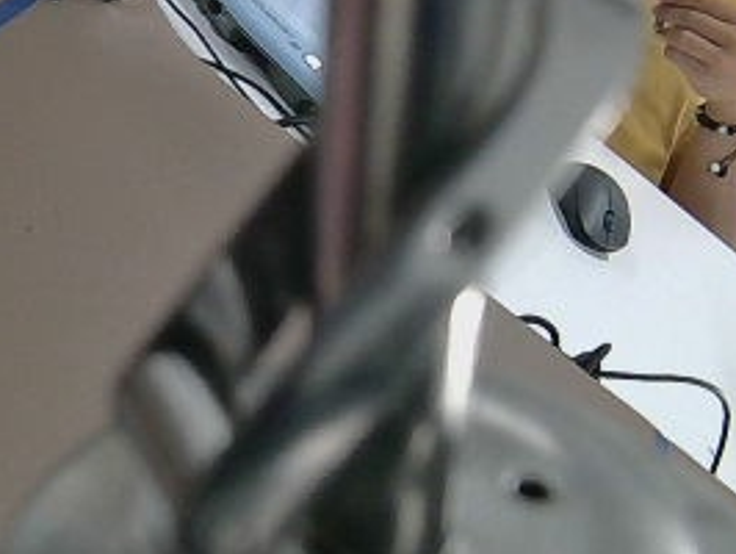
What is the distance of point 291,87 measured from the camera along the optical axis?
0.92 m

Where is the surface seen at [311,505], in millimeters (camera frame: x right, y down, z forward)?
(-6, 25, 137)

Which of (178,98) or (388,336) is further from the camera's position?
(178,98)

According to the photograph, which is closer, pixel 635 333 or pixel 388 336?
pixel 388 336

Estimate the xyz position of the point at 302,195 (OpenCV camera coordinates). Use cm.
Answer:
(-0.7, -0.9, 13.5)

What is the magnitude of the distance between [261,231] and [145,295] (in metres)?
0.36

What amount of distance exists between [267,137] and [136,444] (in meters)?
0.52

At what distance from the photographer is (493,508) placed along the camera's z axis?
14.8cm

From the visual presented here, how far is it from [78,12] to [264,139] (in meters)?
0.11

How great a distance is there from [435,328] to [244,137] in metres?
0.52

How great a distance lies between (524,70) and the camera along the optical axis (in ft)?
0.41

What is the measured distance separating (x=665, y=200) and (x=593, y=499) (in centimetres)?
126.5

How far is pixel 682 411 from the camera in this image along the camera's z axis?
3.358 feet

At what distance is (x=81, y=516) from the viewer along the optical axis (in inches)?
5.89

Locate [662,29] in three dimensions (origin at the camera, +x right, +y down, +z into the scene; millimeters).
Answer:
(281, -239, 1290)

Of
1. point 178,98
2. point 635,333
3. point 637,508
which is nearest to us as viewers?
point 637,508

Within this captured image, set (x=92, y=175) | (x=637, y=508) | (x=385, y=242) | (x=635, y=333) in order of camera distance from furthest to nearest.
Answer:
(x=635, y=333)
(x=92, y=175)
(x=637, y=508)
(x=385, y=242)

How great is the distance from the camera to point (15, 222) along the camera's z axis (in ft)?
1.55

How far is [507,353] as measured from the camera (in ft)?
2.19

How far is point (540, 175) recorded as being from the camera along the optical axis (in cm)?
12.8

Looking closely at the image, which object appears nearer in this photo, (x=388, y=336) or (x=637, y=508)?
(x=388, y=336)

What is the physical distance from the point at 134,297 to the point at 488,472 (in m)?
0.35

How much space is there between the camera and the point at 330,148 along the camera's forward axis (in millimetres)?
130
